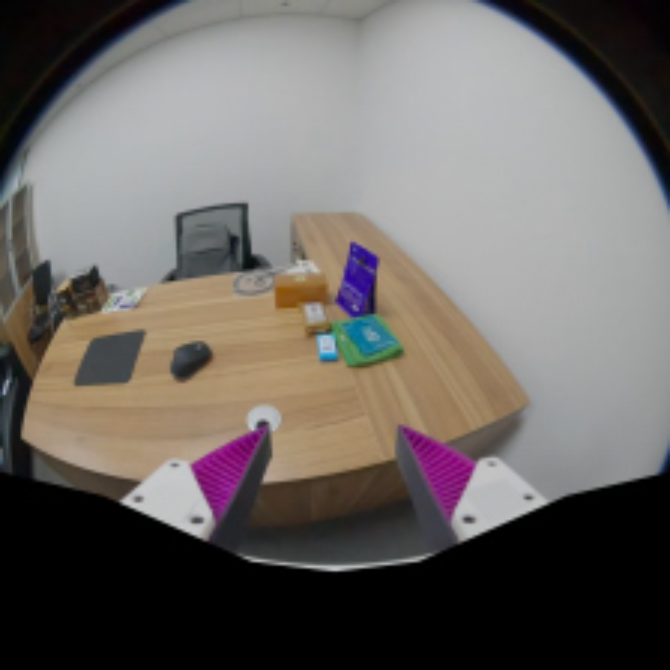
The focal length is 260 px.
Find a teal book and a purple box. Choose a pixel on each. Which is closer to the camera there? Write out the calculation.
Teal book: at (372, 345), depth ~ 63.0 cm
Purple box: at (360, 279), depth ~ 70.5 cm
Comparison: 63.0 < 70.5
Answer: teal book
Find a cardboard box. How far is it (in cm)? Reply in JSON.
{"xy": [297, 291], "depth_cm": 73.9}
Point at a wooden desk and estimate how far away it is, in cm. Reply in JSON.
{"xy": [315, 423], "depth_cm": 49.5}
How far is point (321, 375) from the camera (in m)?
0.589
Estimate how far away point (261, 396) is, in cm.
53.0
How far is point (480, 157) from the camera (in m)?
0.618
